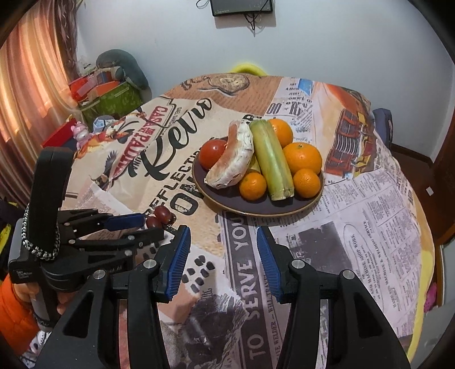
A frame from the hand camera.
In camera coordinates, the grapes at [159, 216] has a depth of 21 centimeters.
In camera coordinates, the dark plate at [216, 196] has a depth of 21 centimeters.
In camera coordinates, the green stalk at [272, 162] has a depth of 20 centimeters.
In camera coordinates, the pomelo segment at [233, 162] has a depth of 20 centimeters.
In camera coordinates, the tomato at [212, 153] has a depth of 23 centimeters.
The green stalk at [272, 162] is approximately 3 centimeters in width.
